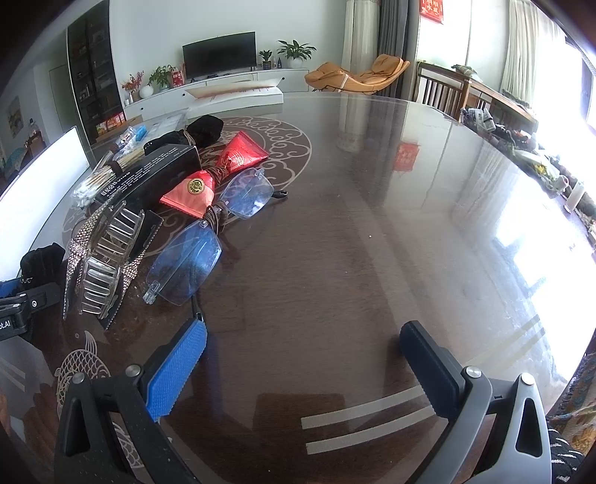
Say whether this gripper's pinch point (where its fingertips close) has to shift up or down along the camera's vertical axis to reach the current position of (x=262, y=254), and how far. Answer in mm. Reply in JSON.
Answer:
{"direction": "up", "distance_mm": 37}

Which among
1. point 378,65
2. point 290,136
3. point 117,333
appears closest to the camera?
point 117,333

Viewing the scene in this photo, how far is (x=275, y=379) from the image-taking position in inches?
3.93

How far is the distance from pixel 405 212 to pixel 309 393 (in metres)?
0.156

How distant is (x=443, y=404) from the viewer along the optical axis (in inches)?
2.29

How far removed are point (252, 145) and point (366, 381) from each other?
0.784 feet

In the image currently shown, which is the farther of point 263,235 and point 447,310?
point 263,235

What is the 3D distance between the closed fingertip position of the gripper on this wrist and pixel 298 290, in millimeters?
17

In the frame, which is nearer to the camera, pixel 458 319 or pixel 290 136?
pixel 458 319

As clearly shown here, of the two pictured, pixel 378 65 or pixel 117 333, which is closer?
pixel 117 333

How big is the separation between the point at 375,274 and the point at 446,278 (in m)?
0.054

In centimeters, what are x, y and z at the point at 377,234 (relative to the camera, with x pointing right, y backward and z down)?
(5.5, -16.1, -1.5)

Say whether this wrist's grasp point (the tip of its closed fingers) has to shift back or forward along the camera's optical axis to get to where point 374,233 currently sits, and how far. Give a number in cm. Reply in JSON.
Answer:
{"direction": "forward", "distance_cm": 3.2}

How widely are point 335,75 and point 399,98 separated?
1.008m

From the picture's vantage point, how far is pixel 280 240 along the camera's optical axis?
0.156 metres

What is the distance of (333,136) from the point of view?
277 millimetres

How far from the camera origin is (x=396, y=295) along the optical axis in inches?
5.08

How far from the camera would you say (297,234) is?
0.524 feet

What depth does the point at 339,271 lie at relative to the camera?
0.141 m

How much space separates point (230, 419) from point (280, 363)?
0.040 m

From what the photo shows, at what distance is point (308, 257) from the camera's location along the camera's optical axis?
14.7 cm

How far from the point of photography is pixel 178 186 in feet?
0.530

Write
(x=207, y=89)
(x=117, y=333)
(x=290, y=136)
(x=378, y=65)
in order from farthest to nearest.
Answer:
1. (x=378, y=65)
2. (x=207, y=89)
3. (x=290, y=136)
4. (x=117, y=333)

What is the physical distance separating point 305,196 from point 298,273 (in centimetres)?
7.9

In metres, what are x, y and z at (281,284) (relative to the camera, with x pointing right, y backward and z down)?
(-0.012, -0.134, 0.017)

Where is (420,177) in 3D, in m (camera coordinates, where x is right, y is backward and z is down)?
(0.131, -0.219, -0.087)

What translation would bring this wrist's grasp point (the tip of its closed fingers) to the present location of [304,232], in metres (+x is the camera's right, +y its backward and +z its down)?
(0.001, -0.032, -0.053)
